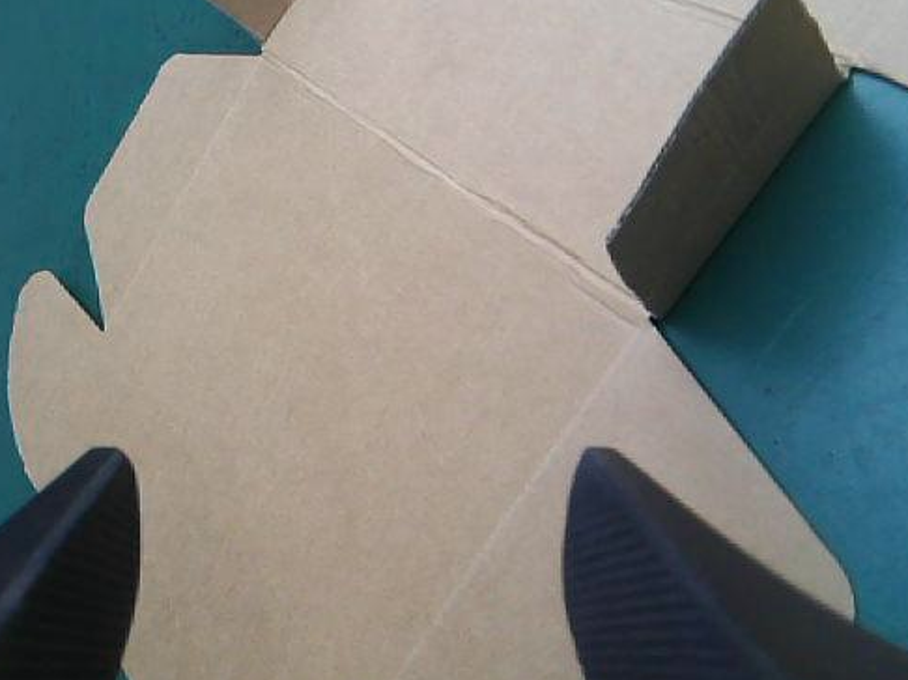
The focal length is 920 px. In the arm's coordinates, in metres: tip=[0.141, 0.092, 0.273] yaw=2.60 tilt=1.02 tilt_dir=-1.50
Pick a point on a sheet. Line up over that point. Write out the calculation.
Sheet: at (357, 335)
Where the gripper would land: (824, 606)
Gap right in the image ≈ -0.165 m
Gap up in the image ≈ 0.113 m
Image right, in the arm's axes = (cos(yaw), sin(yaw)) = (cos(2.60), sin(2.60)) = (-0.857, 0.516)
Image up, in the arm's axes = (-sin(yaw), cos(yaw)) = (-0.516, -0.857)
Move = gap right × image right + gap up × image up = -0.165 × (-0.857, 0.516) + 0.113 × (-0.516, -0.857) = (0.083, -0.182) m
Target = tip + move = (0.141, 0.092) + (0.083, -0.182) = (0.224, -0.090) m
Distance to move = √(0.083² + (-0.182)²) = 0.200 m
Lined up before the move (within 0.02 m)? 0.200 ≥ 0.02, so no
